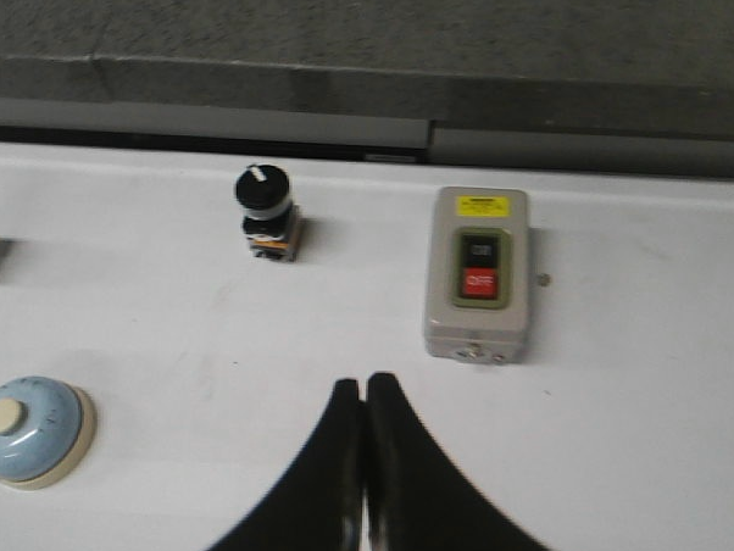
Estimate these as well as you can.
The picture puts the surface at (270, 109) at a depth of 403 mm.
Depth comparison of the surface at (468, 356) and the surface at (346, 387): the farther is the surface at (468, 356).
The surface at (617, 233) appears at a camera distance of 412 mm.
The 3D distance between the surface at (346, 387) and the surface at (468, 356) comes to 263 mm.
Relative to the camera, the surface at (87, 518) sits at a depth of 339 mm.
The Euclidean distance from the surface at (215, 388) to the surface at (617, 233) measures 284 mm.
